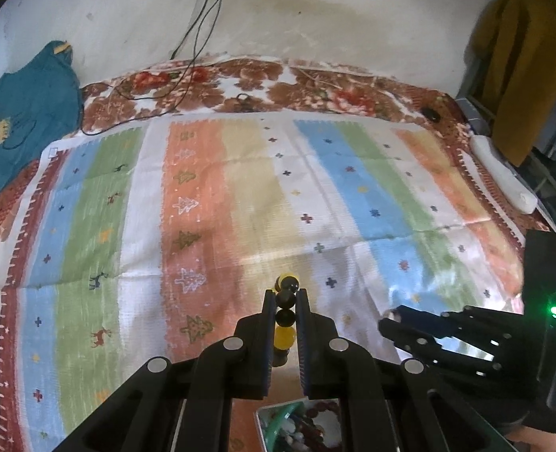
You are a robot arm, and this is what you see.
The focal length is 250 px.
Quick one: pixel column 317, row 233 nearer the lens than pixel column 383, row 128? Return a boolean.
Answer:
true
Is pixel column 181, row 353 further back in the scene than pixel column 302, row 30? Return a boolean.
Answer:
false
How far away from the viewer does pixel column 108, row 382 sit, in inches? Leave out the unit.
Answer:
7.8
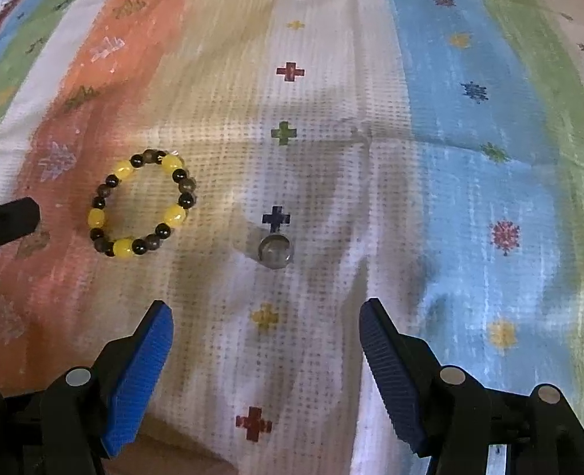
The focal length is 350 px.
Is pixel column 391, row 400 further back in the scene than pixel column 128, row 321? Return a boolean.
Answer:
false
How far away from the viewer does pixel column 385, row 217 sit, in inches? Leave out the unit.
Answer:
7.7
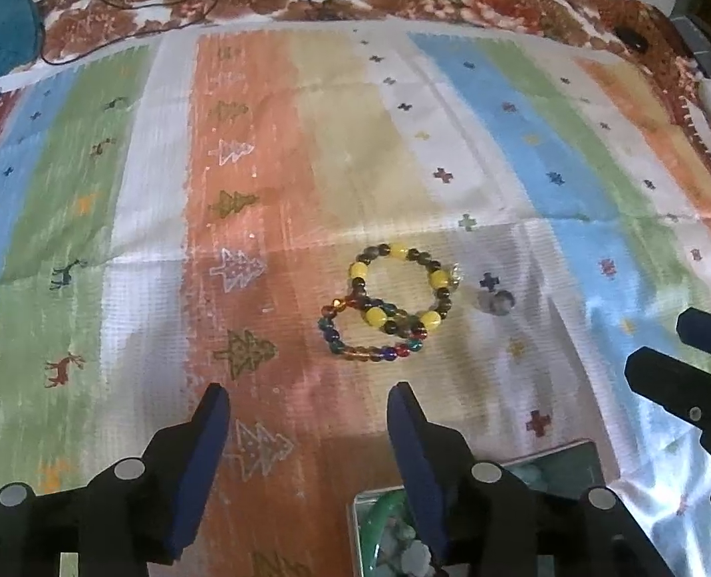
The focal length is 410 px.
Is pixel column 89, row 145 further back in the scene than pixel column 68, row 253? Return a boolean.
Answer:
true
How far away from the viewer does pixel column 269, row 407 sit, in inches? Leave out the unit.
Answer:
9.6
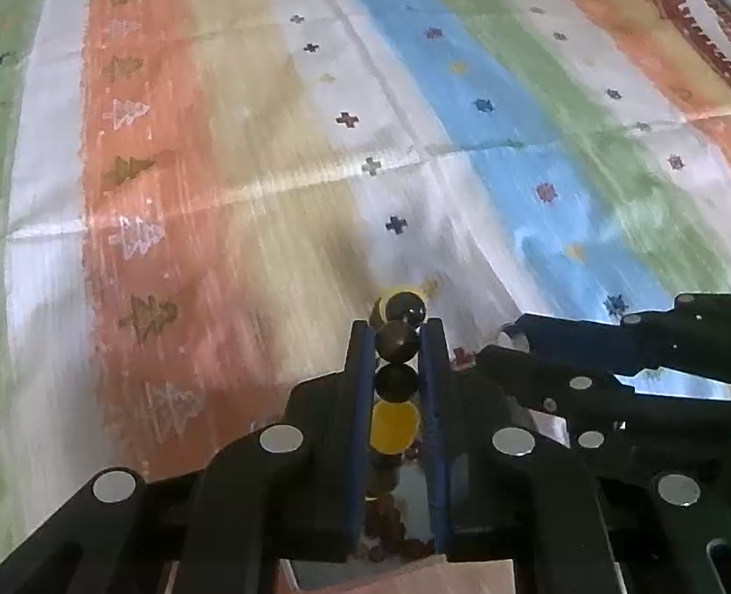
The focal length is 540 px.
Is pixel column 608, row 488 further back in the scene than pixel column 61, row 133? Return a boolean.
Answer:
false
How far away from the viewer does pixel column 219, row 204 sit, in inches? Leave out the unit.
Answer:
15.3
